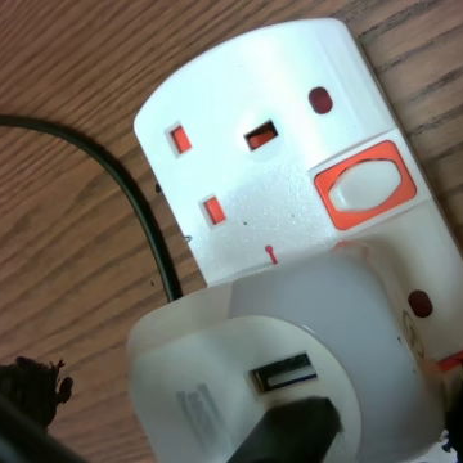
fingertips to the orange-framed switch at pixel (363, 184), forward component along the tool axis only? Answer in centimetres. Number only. 2.5
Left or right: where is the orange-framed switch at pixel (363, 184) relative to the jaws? right
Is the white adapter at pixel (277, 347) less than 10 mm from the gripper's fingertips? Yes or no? No
